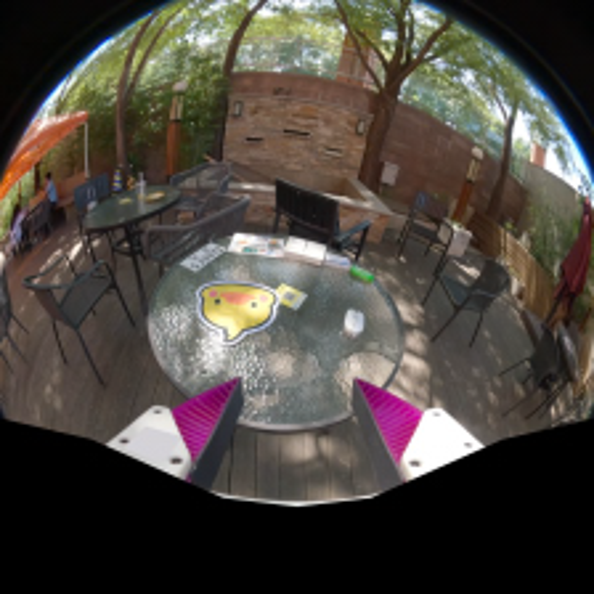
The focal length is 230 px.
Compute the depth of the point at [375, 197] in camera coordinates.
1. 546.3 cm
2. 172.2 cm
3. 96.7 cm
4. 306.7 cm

4. 306.7 cm

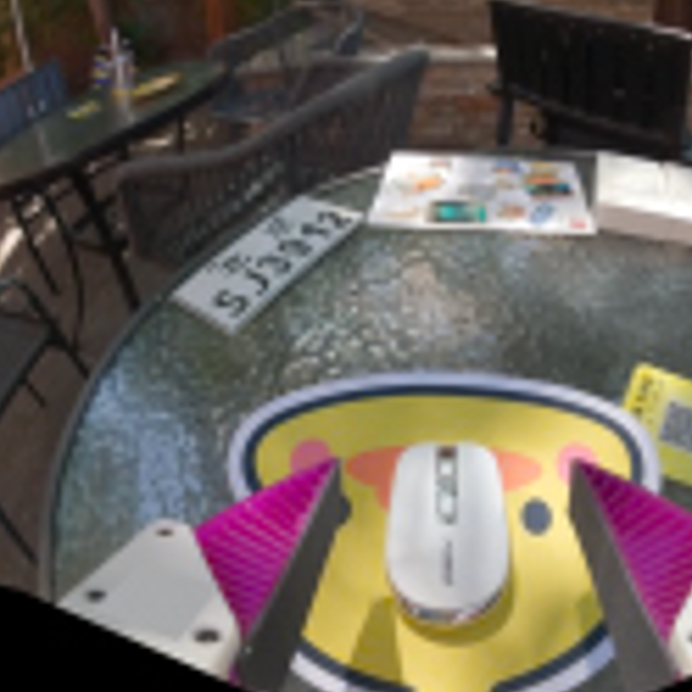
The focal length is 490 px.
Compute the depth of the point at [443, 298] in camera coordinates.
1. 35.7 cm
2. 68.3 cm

1. 35.7 cm

